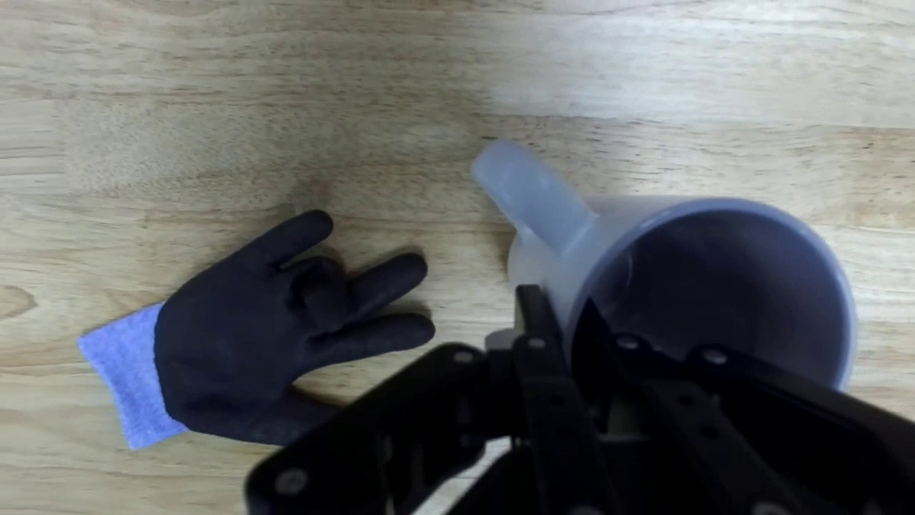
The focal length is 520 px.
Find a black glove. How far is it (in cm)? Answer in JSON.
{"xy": [261, 320], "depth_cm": 27.3}
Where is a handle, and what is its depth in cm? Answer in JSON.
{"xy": [541, 206], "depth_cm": 17.9}
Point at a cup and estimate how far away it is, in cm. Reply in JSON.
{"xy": [703, 270], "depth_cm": 20.0}
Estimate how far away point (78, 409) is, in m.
0.302
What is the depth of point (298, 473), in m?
0.086
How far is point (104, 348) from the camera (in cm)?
29.1
